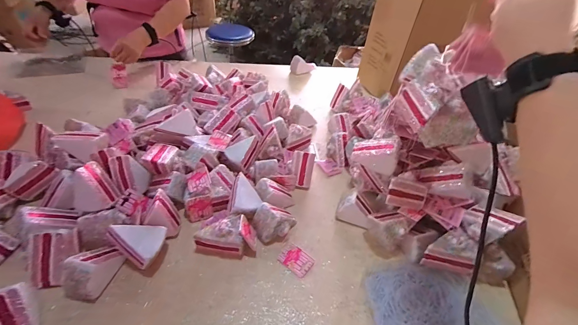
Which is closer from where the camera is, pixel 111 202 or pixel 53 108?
pixel 111 202

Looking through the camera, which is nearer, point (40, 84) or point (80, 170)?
point (80, 170)

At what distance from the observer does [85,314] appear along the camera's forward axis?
0.436m

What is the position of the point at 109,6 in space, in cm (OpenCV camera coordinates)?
(-63.4, -54.9, 99.4)

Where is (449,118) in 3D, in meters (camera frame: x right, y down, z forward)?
(0.243, -0.066, 0.419)

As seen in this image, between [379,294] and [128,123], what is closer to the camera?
[379,294]

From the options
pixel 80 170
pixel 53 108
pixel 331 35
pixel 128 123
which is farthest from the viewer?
pixel 331 35

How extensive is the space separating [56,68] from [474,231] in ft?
4.020

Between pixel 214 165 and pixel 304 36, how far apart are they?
6.045ft

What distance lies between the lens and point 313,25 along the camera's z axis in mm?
2207

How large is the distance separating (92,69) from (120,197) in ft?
2.356

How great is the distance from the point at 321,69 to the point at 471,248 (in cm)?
89.7

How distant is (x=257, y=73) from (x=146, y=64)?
395 millimetres

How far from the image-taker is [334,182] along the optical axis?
0.693m

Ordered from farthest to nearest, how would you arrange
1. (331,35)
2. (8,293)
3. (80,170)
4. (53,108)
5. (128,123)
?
(331,35)
(53,108)
(128,123)
(80,170)
(8,293)

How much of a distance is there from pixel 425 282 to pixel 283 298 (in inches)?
9.90

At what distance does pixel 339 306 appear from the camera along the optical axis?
1.557 feet

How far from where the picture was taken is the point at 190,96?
2.682 feet

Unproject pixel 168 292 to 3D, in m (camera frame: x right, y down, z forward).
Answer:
(-0.201, 0.217, 0.474)

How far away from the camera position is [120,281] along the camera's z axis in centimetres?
47.5

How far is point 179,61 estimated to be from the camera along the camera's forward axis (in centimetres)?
107.5

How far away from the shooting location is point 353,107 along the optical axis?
90.4 centimetres

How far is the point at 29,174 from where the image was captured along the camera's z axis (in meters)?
0.531
